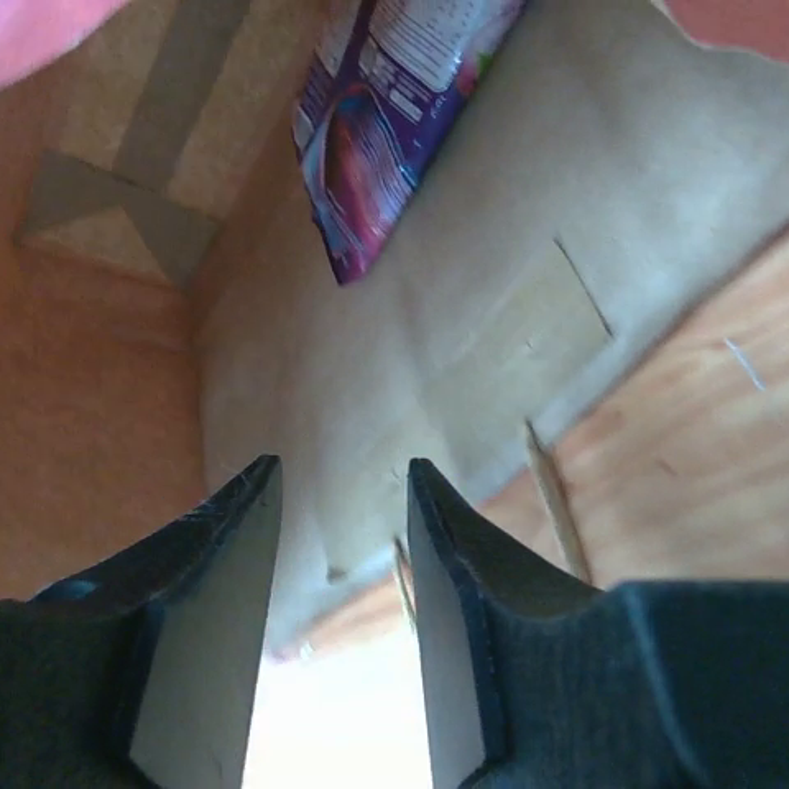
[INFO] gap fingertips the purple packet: 18.0 centimetres
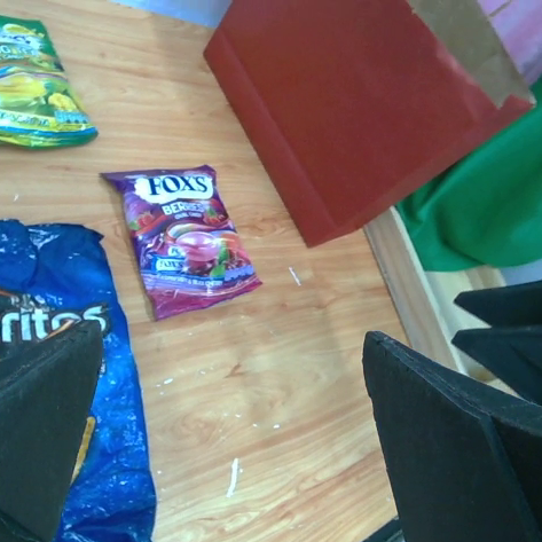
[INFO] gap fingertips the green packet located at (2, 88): 38.6 centimetres
